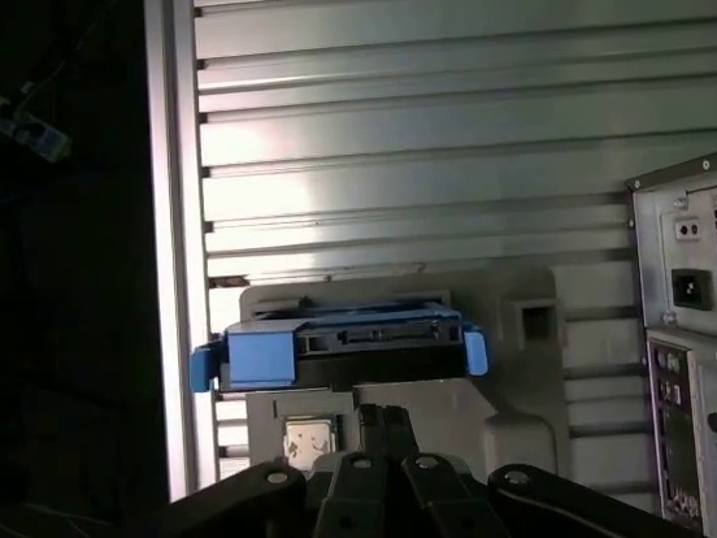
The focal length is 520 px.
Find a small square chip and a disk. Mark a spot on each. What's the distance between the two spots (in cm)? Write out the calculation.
Small square chip: at (308, 441), depth ~ 33.7 cm
Disk: at (343, 348), depth ~ 20.6 cm
Difference across the image ~ 9.4 cm
Depth difference = 33.7 - 20.6 = 13.1 cm
Total distance = sqrt(difference across the image**2 + depth difference**2) = sqrt(9.4**2 + 13.1**2) = 16.1 cm
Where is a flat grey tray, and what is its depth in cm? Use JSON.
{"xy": [525, 368], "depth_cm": 35.0}
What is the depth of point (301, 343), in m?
0.21
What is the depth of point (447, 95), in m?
0.37
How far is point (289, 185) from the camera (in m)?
0.37
